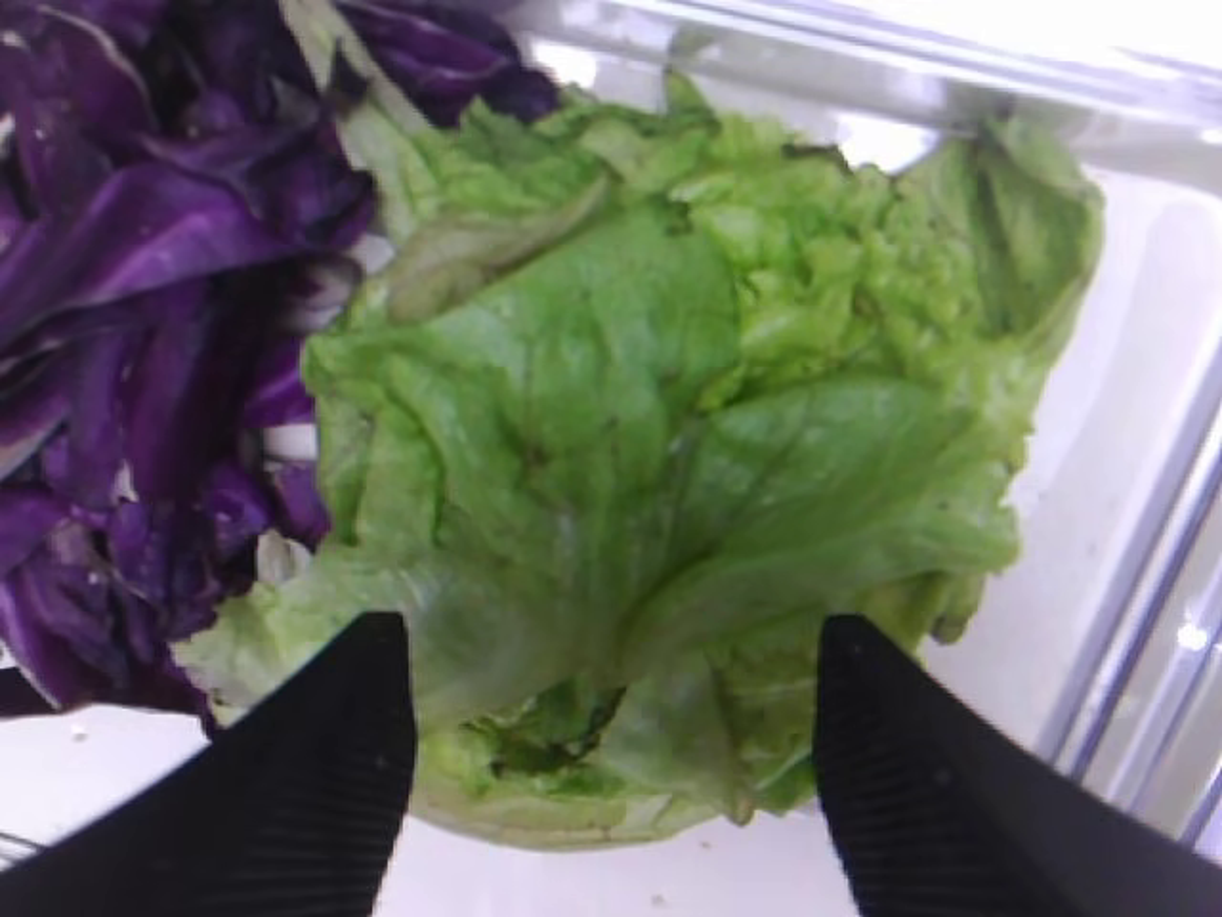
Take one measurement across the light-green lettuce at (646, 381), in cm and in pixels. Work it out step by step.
Physical size ≈ 11.9 cm
Endpoints: (565, 849), (698, 90)
Size in the image = √((698 − 565)² + (849 − 90)²) = 771 px
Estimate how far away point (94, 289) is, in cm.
12.2
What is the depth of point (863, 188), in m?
0.130
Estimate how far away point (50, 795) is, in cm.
19.8
